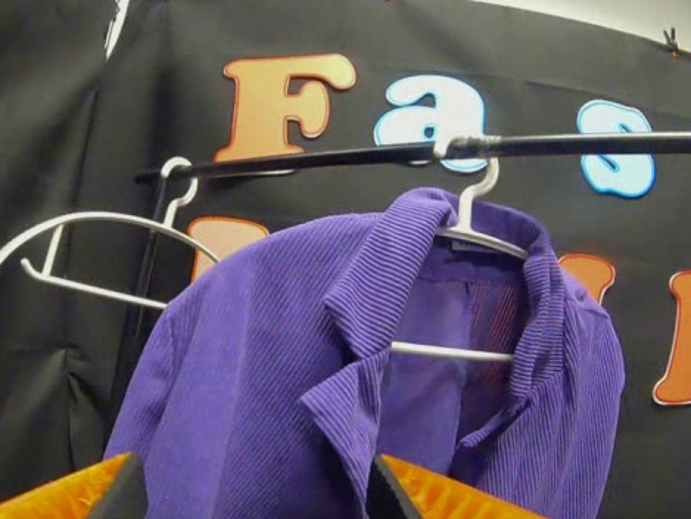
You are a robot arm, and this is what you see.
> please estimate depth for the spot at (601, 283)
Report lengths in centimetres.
78.2 centimetres
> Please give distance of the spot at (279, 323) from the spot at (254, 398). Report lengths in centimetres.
5.4 centimetres
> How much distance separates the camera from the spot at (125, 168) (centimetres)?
92.8 centimetres
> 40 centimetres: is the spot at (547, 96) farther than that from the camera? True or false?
true
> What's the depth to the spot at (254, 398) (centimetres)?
26.4 centimetres
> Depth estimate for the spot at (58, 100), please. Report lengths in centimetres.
82.3 centimetres
